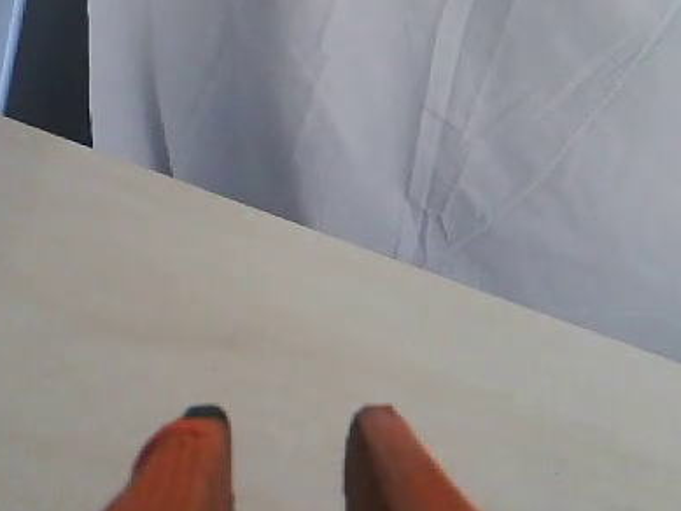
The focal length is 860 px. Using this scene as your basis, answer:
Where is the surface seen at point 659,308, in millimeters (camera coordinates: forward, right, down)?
(780, 278, 46)

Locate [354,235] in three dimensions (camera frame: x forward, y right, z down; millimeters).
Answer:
(782, 13, -18)

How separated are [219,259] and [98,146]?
29.5cm

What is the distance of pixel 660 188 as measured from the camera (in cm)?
73.9

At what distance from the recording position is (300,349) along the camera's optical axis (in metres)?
0.497

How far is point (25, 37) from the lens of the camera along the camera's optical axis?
0.857 metres

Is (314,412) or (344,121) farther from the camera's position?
(344,121)

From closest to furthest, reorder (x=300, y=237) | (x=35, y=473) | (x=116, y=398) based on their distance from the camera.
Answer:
1. (x=35, y=473)
2. (x=116, y=398)
3. (x=300, y=237)

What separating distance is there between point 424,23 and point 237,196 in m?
0.225

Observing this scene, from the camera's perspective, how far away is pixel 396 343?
54.6 centimetres

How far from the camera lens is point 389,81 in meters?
0.734

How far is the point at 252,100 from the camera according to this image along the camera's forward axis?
750 millimetres

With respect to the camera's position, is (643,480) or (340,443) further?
(643,480)

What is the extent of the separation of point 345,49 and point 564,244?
0.834 ft

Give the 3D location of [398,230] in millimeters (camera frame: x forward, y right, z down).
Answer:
(777, 52, -23)

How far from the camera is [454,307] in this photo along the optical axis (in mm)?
625

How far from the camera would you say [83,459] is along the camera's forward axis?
358mm

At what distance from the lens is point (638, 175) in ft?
2.421

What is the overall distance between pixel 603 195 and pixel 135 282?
431 millimetres

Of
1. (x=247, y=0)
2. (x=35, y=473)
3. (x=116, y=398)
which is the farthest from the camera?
(x=247, y=0)

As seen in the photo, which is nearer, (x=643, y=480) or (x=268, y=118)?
(x=643, y=480)

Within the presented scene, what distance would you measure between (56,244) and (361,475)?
0.424 m

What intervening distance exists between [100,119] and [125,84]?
1.66 inches
